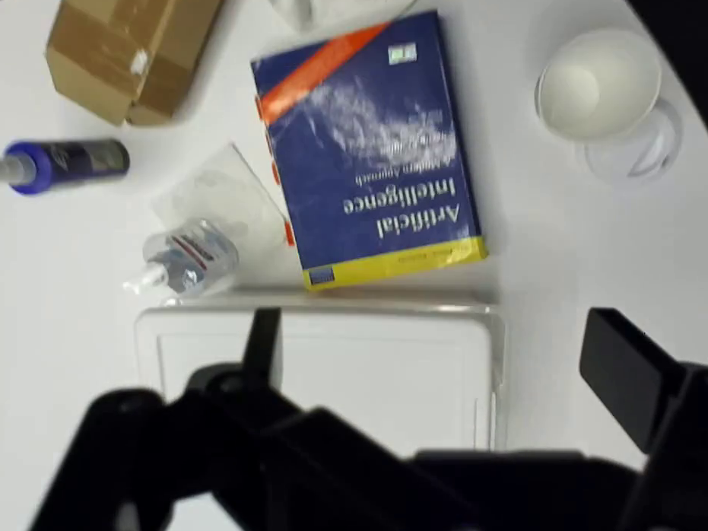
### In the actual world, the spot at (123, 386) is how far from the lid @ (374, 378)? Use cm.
It comes to 35.1 cm.

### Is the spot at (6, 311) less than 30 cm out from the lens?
No.

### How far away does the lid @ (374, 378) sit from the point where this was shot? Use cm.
It's about 49.8 cm away.

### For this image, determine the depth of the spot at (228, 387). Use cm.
It's 11.2 cm away.

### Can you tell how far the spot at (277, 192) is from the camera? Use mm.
Its depth is about 593 mm.

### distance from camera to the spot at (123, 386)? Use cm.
It's roughly 67.2 cm from the lens.

